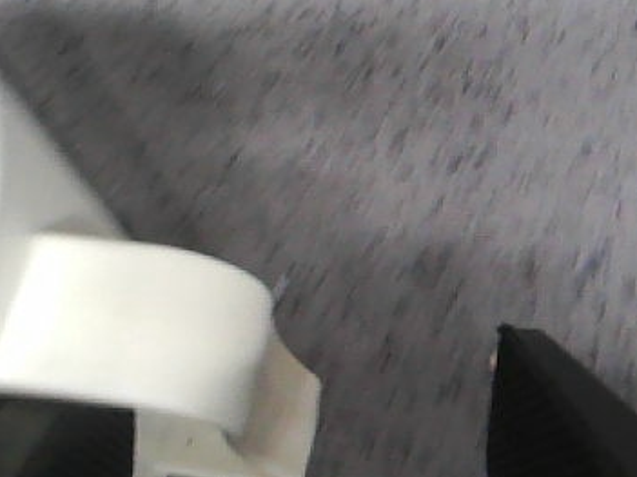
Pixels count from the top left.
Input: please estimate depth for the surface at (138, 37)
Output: roughly 22.1 centimetres
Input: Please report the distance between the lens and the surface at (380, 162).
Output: roughly 19.9 centimetres
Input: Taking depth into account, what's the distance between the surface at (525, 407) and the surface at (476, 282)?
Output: roughly 8.4 centimetres
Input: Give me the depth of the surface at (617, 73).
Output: roughly 19.9 centimetres
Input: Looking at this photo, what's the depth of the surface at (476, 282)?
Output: roughly 18.5 centimetres
